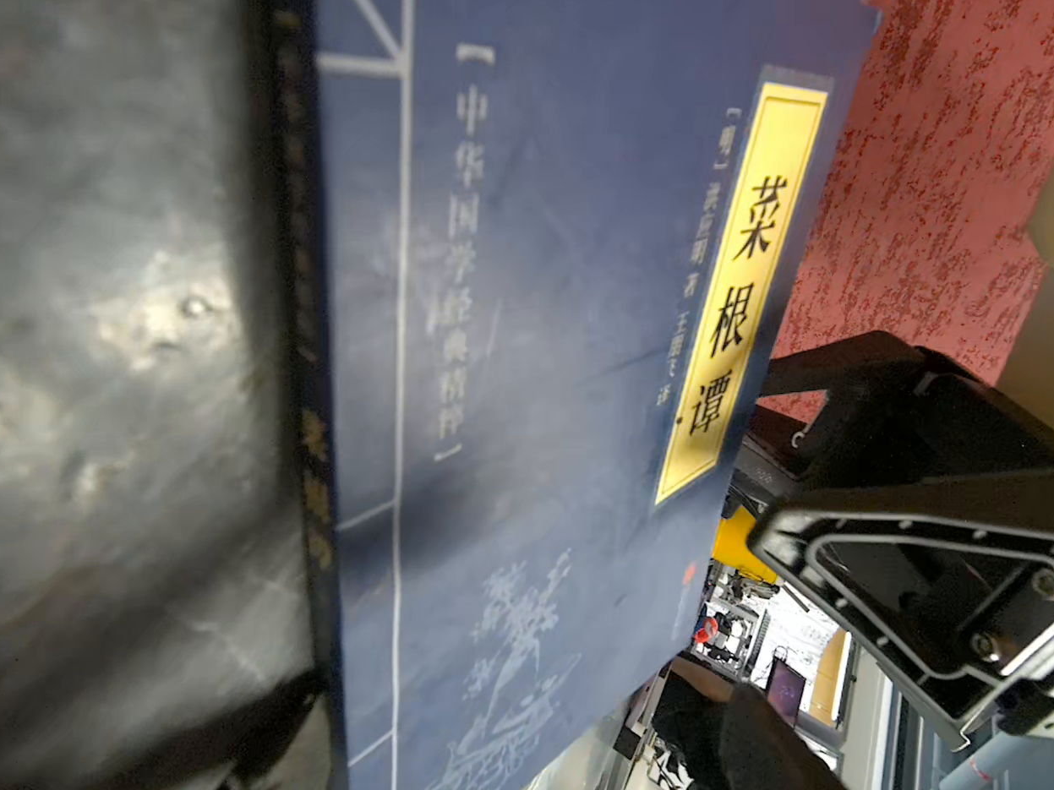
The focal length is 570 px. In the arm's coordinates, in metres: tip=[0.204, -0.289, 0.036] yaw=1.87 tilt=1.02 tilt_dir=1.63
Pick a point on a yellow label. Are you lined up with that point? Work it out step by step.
Yellow label: at (783, 135)
Spot straight below the gripper: (429, 660)
Gap right in the picture ≈ 0.095 m
Gap up in the picture ≈ 0.065 m
Picture right, in the arm's axes = (cos(yaw), sin(yaw)) = (cos(1.87), sin(1.87)) = (-0.295, 0.956)
Picture up, in the arm's axes = (-sin(yaw), cos(yaw)) = (-0.956, -0.295)
Move = gap right * picture right + gap up * picture up = 0.095 * (-0.295, 0.956) + 0.065 * (-0.956, -0.295) = (-0.090, 0.072) m
New position = tip + move = (0.204, -0.289) + (-0.090, 0.072) = (0.114, -0.217) m
Length of the move = sqrt((-0.090)^2 + 0.072^2) = 0.115 m
Lined up (within 0.02 m)? 0.115 >= 0.02, so no
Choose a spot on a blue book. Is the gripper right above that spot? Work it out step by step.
Blue book: at (563, 89)
Spot straight below the gripper: (429, 660)
Gap right in the picture ≈ 0.032 m
Gap up in the picture ≈ 0.082 m
Picture right, in the arm's axes = (cos(yaw), sin(yaw)) = (cos(1.87), sin(1.87)) = (-0.295, 0.956)
Picture up, in the arm's axes = (-sin(yaw), cos(yaw)) = (-0.956, -0.295)
Move = gap right * picture right + gap up * picture up = 0.032 * (-0.295, 0.956) + 0.082 * (-0.956, -0.295) = (-0.088, 0.006) m
New position = tip + move = (0.204, -0.289) + (-0.088, 0.006) = (0.116, -0.283) m
Length of the move = sqrt((-0.088)^2 + 0.006^2) = 0.088 m
Lined up (within 0.02 m)? 0.088 >= 0.02, so no
